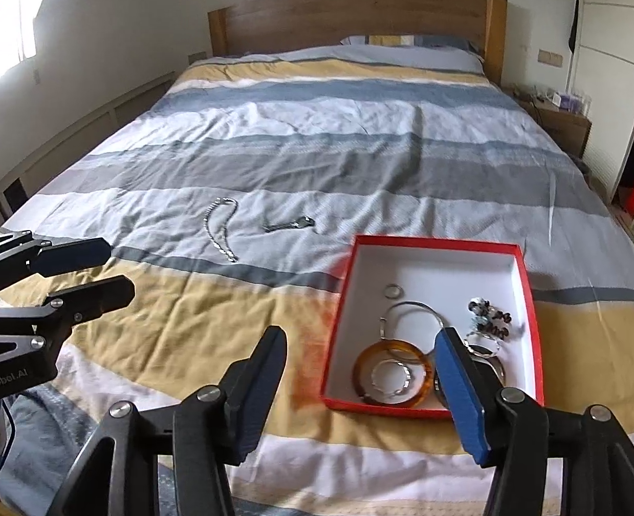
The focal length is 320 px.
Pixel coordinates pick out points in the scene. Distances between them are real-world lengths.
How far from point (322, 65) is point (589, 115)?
1476 millimetres

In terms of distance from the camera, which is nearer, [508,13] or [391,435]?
[391,435]

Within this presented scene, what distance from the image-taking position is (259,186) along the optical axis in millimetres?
571

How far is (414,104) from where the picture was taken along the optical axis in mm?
869

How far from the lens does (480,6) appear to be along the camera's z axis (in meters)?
1.161

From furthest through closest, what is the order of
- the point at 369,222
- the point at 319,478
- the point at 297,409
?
the point at 369,222 > the point at 297,409 > the point at 319,478

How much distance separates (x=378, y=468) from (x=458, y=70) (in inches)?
62.63

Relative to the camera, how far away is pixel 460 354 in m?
0.096

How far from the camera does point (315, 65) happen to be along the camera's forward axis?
4.358ft

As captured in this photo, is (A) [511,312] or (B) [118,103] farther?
(B) [118,103]

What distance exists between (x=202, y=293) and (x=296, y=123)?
1.954 ft

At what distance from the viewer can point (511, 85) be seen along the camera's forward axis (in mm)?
1451

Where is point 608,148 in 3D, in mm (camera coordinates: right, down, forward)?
(1392, -541, 970)

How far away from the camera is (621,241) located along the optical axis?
0.340m

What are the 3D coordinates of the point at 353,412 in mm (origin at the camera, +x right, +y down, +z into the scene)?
(30, 142, 265)

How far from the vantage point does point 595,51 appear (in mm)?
889

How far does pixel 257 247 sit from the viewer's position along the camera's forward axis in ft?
1.476

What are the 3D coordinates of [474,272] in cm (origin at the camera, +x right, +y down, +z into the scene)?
(19.3, 1.9, 35.4)

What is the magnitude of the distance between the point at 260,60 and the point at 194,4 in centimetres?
91.4

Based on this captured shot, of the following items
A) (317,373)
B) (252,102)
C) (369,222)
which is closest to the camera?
(317,373)

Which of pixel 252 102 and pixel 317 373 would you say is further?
pixel 252 102

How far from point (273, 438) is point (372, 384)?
10.9cm

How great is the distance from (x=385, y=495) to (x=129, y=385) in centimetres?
29.7
